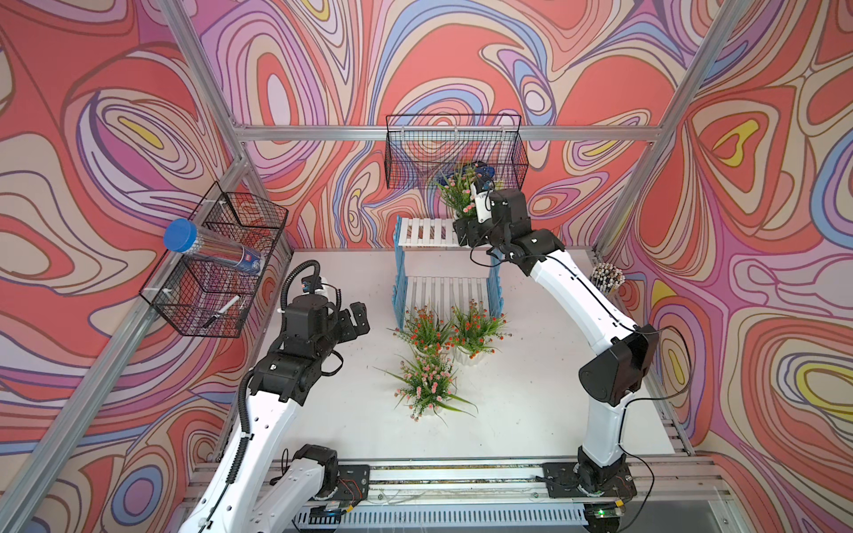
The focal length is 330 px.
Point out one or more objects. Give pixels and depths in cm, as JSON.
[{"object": "blue capped pencil tube", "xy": [206, 245], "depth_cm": 66.3}]
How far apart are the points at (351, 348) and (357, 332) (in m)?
0.342
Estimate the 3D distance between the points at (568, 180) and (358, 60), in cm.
71.2
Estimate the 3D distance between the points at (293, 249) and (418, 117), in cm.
68.6
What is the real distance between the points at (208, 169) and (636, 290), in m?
1.290
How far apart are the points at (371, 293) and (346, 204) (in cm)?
31.9
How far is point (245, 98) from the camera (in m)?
0.851
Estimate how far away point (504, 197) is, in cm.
59.5
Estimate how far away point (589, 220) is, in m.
1.178
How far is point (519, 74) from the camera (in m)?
0.829
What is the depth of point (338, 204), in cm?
111.3
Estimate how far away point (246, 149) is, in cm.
94.0
